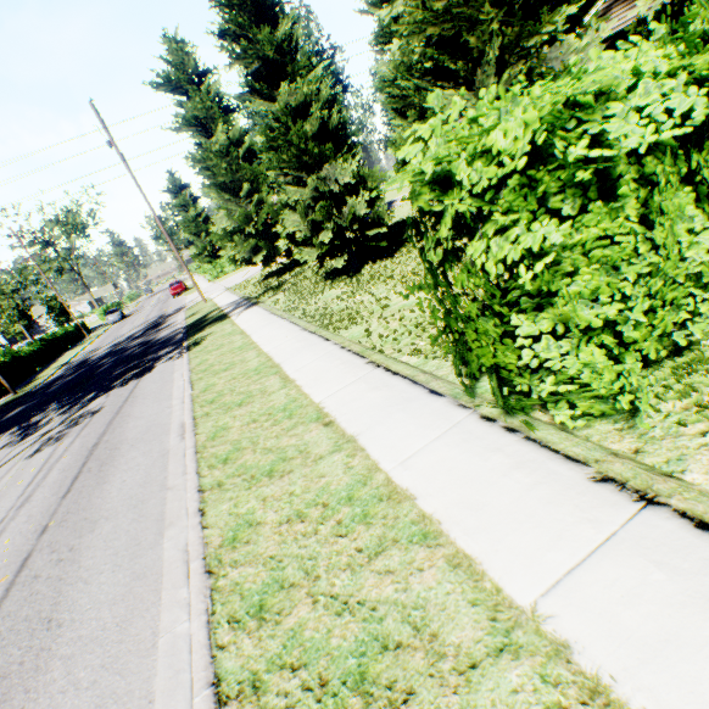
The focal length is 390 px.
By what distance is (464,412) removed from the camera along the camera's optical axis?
14.1ft

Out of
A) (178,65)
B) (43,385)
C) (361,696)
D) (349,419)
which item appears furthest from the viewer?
(43,385)

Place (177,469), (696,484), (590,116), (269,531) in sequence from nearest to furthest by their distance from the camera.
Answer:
(590,116) → (696,484) → (269,531) → (177,469)

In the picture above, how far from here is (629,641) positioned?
204 centimetres

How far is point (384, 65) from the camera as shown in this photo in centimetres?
2093

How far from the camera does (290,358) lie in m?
8.31

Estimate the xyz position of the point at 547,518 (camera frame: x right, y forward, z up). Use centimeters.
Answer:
(139, 282, -118)

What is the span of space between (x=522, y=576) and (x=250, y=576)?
224 cm

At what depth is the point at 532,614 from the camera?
7.60 ft

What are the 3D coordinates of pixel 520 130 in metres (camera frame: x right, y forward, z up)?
(0.99, 2.35, 1.34)

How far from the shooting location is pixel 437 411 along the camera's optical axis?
4507 millimetres

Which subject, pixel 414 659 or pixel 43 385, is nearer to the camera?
pixel 414 659

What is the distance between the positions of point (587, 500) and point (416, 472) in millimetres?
1441

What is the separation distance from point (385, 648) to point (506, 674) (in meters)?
0.73

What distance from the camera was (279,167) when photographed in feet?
42.2

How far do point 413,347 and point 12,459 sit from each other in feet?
37.1

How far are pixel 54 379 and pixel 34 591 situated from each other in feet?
72.9

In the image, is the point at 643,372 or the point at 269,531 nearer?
the point at 643,372

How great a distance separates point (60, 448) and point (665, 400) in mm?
11869

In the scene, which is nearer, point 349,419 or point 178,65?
point 349,419

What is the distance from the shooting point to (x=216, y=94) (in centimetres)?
1947

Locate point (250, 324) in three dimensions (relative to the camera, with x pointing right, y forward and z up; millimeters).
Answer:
(-3563, 13246, 1016)

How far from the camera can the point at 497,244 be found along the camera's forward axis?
8.96 ft
